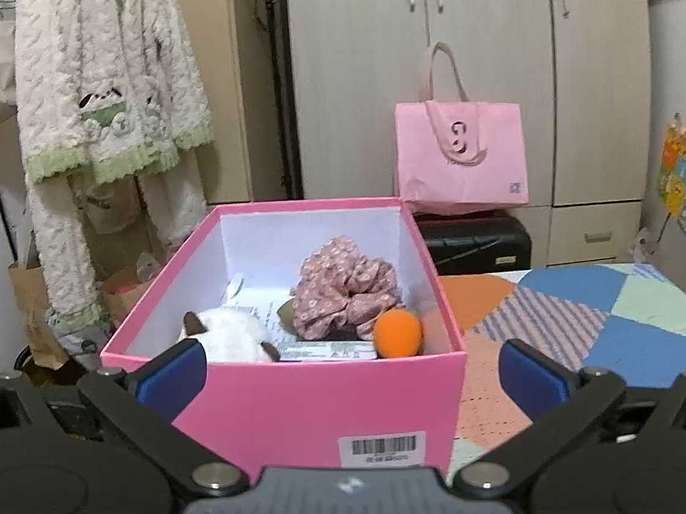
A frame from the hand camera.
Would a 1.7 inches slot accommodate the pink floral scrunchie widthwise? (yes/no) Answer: no
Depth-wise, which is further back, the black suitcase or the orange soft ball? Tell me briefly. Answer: Probably the black suitcase.
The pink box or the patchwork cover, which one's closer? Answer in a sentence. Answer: The nearer one is the pink box.
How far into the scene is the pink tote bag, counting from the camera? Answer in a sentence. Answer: Its depth is about 40.6 inches.
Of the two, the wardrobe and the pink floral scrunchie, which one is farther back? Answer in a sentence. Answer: The wardrobe is further away.
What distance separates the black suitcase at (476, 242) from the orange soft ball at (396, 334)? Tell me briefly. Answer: Roughly 27.2 inches.
